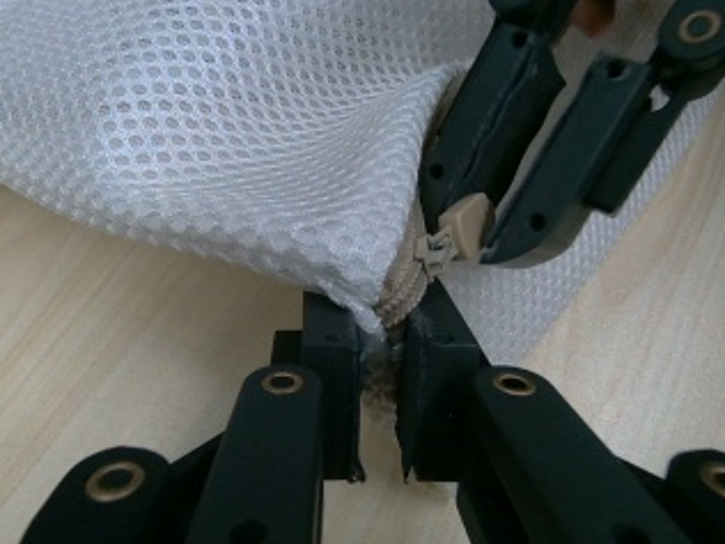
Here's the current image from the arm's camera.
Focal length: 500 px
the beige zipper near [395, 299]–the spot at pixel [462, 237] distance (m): 0.017
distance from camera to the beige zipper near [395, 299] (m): 0.087
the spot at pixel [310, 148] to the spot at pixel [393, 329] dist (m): 0.054
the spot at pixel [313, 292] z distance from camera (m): 0.089
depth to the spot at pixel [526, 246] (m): 0.090
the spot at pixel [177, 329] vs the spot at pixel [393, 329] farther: spot at pixel [177, 329]
